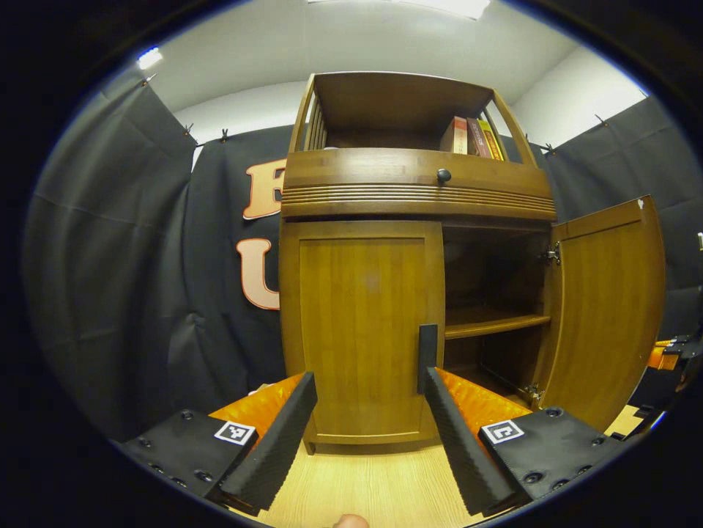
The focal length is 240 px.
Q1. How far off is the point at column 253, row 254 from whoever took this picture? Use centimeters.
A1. 93.7 centimeters

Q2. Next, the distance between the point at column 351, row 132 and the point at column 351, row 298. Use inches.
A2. 31.8 inches

